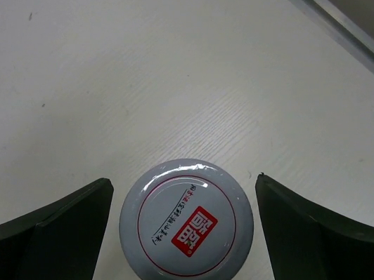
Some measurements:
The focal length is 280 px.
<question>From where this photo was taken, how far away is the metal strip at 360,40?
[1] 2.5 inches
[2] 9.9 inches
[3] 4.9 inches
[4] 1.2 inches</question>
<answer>2</answer>
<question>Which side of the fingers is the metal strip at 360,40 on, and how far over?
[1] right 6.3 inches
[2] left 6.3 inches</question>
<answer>1</answer>
